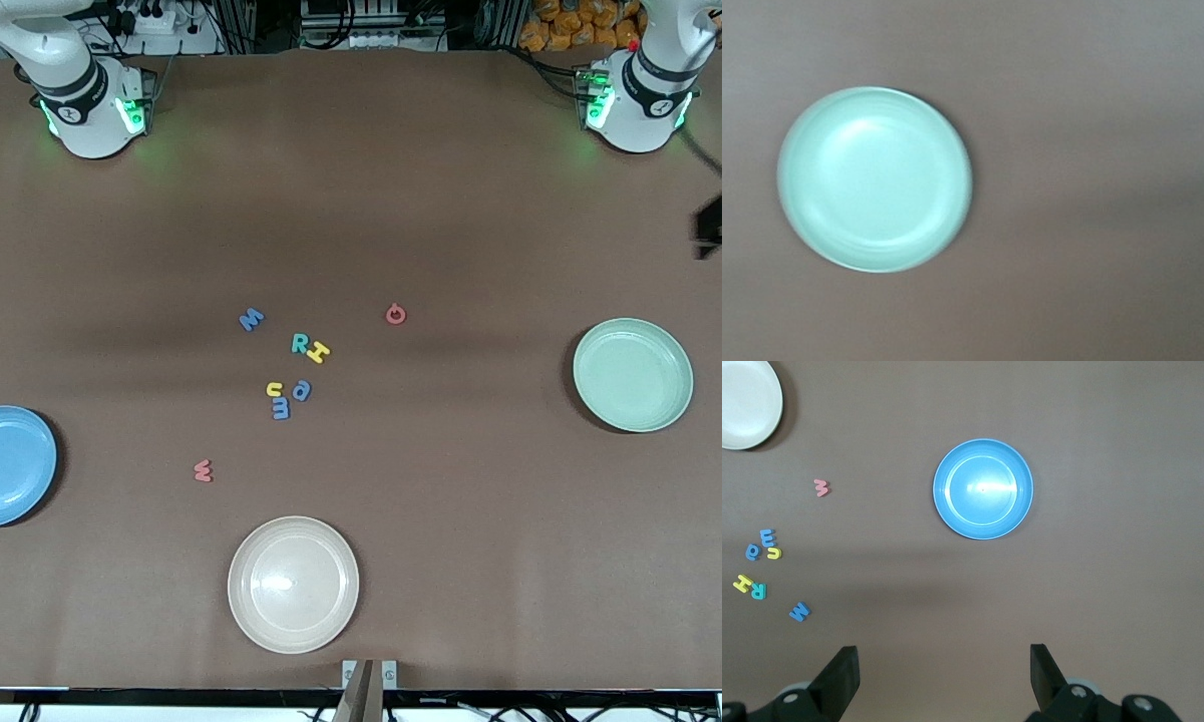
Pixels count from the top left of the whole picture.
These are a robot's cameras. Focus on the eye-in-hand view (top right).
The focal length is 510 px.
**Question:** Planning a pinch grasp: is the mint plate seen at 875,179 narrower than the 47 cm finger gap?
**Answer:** Yep.

